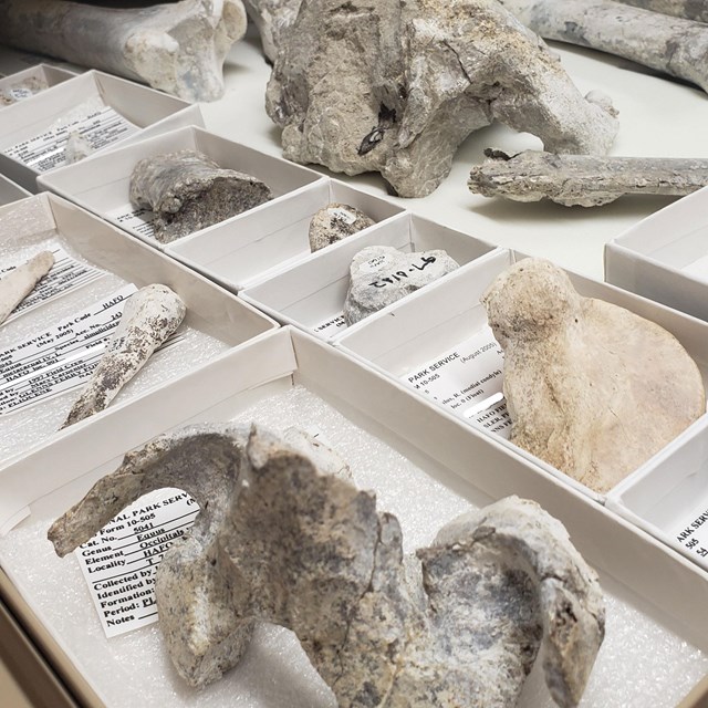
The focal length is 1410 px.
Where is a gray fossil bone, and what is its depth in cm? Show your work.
Location: (354, 579)
Endpoints: (80, 503), (597, 645)
Size in pixels = sqrt((597 - 80)^2 + (645 - 503)^2) = 536 px
True size ≈ 14.1 cm
Distance from the camera = focal length * true size / size in pixels = 1410 * 14.1 / 536 = 37.1 cm
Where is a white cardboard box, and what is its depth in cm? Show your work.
Location: (122, 162)
Endpoints: (38, 181), (321, 177)
Size in pixels = sqrt((321 - 38)^2 + (181 - 177)^2) = 283 px
True size ≈ 13.7 cm
Distance from the camera = focal length * true size / size in pixels = 1410 * 13.7 / 283 = 68.3 cm
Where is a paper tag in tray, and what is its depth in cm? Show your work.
Location: (133, 558)
Endpoints: (101, 624), (169, 489)
Size in pixels = sqrt((169 - 101)^2 + (624 - 489)^2) = 151 px
True size ≈ 4.8 cm
Distance from the camera = focal length * true size / size in pixels = 1410 * 4.8 / 151 = 44.8 cm
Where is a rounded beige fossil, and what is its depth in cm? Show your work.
Location: (587, 375)
Endpoints: (495, 280), (658, 448)
Size in pixels = sqrt((658 - 495)^2 + (448 - 280)^2) = 234 px
True size ≈ 7.8 cm
Distance from the camera = focal length * true size / size in pixels = 1410 * 7.8 / 234 = 47.0 cm
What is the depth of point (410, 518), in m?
0.45
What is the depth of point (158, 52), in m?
0.78
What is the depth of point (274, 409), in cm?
50.6
